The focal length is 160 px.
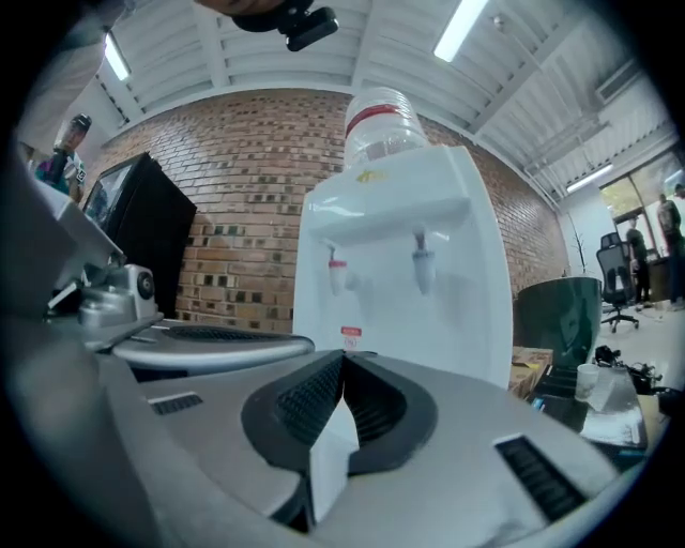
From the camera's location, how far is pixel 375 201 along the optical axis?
0.686 ft

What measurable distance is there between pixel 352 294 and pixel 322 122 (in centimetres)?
122.3

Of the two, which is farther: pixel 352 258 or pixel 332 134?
pixel 332 134

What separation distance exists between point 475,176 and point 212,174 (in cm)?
110.0

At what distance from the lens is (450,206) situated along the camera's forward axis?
0.16 metres

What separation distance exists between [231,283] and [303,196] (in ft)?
1.69

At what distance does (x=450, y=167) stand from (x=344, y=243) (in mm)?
187

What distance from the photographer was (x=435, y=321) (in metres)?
0.17

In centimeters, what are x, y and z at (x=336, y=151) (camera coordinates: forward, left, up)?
(82.0, 3.4, 70.3)

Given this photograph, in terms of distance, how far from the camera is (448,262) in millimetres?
177

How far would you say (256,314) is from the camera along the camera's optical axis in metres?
0.60

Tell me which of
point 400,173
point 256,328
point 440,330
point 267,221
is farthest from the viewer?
point 267,221

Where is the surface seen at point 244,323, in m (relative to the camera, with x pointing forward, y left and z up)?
(0.583, 0.400, -0.217)

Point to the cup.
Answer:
[591,382]

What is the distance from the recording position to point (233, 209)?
2.154 feet

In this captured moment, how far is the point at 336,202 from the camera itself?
24.3 cm

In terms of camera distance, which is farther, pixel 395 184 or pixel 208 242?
pixel 208 242

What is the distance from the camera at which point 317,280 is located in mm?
263
